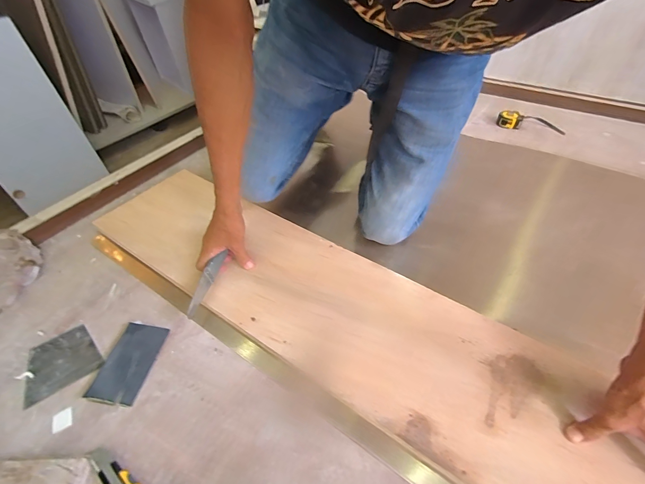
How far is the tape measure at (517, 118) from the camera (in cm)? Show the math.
Opposite edges: (496, 124), (563, 131)
True size ≈ 21.4 cm
Size in the image = √((563 − 496)² + (131 − 124)²) = 67 px
Focal length ≈ 310 px
Distance = focal length × true size / size in the image = 310 × 21.4 / 67 = 99.0 cm
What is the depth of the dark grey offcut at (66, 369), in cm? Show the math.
Opposite edges: (23, 400), (102, 356)
True size ≈ 13.7 cm
Size in the image = √((102 − 23)² + (400 − 356)²) = 90 px
Distance = focal length × true size / size in the image = 310 × 13.7 / 90 = 47.2 cm
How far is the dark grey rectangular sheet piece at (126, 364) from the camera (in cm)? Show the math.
Opposite edges: (148, 325), (105, 403)
True size ≈ 13.2 cm
Size in the image = √((148 − 105)² + (403 − 325)²) = 89 px
Distance = focal length × true size / size in the image = 310 × 13.2 / 89 = 46.0 cm
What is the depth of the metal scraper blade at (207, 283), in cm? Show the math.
Opposite edges: (223, 250), (187, 317)
True size ≈ 12.7 cm
Size in the image = √((223 − 187)² + (317 − 250)²) = 76 px
Distance = focal length × true size / size in the image = 310 × 12.7 / 76 = 51.8 cm
